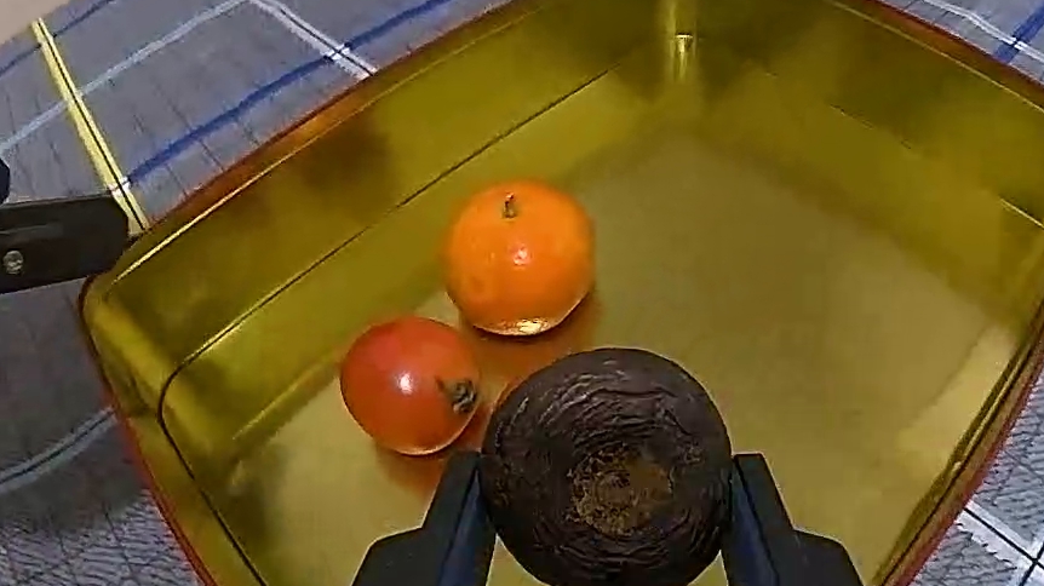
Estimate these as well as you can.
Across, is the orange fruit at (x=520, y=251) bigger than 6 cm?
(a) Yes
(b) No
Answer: (b)
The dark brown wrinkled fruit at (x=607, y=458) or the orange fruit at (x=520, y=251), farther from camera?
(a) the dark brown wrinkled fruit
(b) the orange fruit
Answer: (b)
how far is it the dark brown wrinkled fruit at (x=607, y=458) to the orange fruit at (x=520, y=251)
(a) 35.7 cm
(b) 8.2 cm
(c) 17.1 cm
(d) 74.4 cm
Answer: (b)
